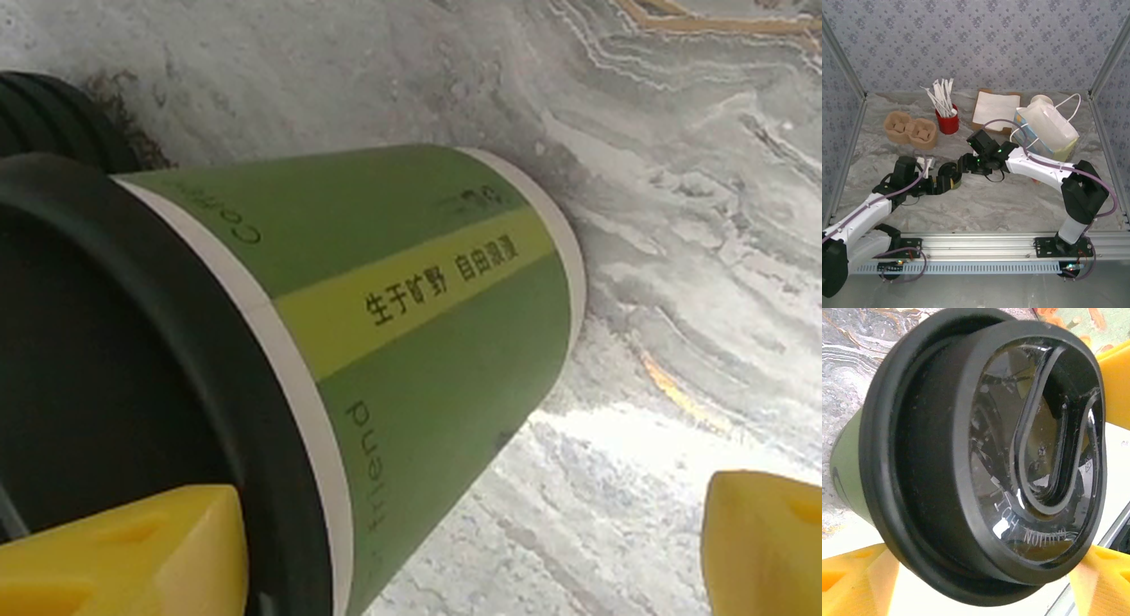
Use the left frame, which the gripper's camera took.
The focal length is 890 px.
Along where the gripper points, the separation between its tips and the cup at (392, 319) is 3.1 cm.
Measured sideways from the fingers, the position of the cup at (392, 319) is 1.0 cm to the left.
